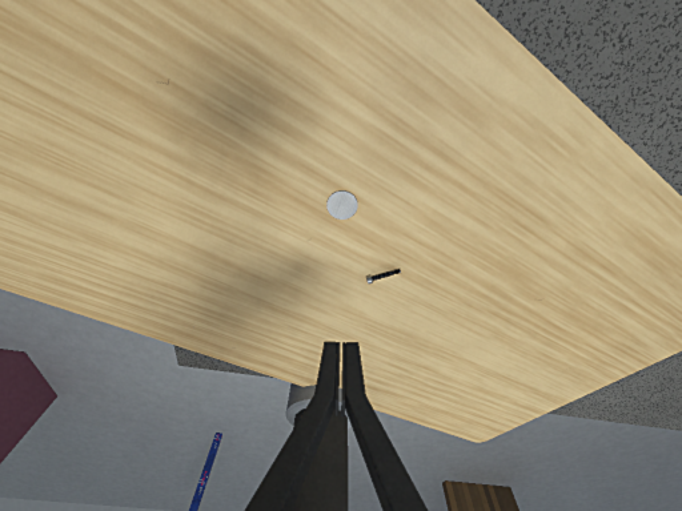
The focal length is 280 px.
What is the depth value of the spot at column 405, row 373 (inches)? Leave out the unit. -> 12.7
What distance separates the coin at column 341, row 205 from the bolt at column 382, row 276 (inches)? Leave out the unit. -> 2.8
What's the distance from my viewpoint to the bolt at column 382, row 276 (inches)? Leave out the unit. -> 9.1
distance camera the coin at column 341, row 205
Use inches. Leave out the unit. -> 7.8
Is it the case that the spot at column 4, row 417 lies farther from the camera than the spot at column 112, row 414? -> no
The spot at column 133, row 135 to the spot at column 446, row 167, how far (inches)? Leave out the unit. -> 7.9
